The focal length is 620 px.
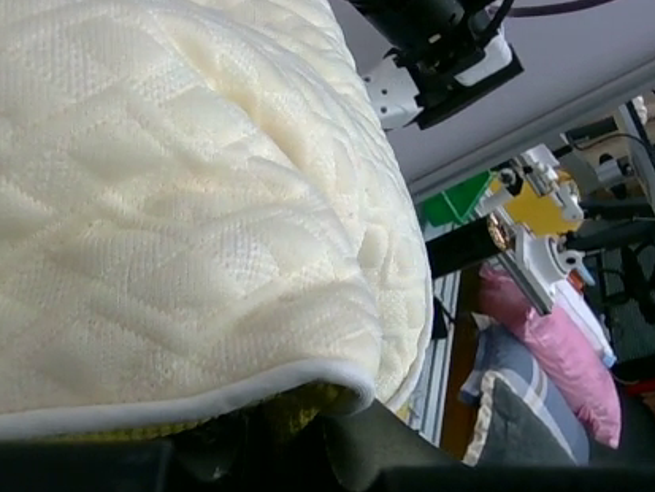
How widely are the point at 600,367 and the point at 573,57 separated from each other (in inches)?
66.92

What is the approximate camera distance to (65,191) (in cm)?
9.3

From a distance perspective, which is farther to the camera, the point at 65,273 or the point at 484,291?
the point at 484,291

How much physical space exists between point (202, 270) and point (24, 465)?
0.06m

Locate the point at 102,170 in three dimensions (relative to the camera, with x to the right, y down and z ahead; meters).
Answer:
(-0.036, -0.012, 0.097)

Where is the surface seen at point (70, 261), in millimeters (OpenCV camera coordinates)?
(-38, 2, 89)

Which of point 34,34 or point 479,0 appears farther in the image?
point 479,0

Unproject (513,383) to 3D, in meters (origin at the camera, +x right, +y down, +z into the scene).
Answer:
(0.559, 0.417, 1.927)

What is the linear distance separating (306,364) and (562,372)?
2.18 meters

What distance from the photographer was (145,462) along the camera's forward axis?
0.04 metres

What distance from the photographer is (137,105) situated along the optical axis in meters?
0.10

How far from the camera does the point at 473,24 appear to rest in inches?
15.50

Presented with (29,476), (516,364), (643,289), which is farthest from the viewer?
(643,289)

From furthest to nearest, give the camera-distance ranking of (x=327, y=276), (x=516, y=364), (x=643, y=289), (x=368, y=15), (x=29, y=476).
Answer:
1. (x=643, y=289)
2. (x=516, y=364)
3. (x=368, y=15)
4. (x=327, y=276)
5. (x=29, y=476)

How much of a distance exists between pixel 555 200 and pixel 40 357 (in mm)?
1377

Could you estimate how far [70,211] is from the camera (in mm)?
93

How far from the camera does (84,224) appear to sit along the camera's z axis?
9.3cm

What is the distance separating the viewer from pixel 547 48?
0.77 metres

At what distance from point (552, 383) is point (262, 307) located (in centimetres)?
220.7

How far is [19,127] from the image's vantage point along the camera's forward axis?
0.09 meters

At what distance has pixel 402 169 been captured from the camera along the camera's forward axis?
2.978 feet

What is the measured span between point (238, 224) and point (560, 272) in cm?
143.1

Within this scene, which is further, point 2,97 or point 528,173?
point 528,173
